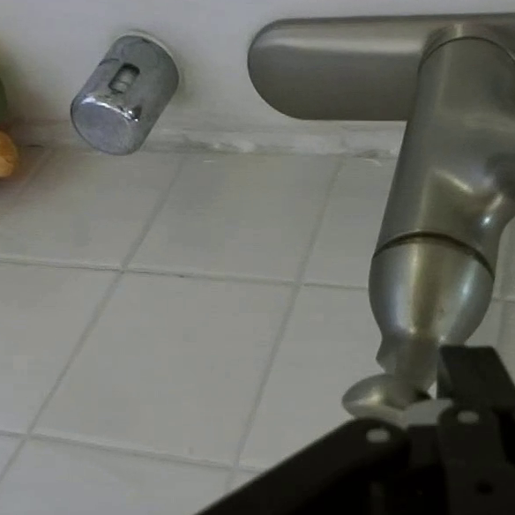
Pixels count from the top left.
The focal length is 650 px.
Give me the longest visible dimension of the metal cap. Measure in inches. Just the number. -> 3.0
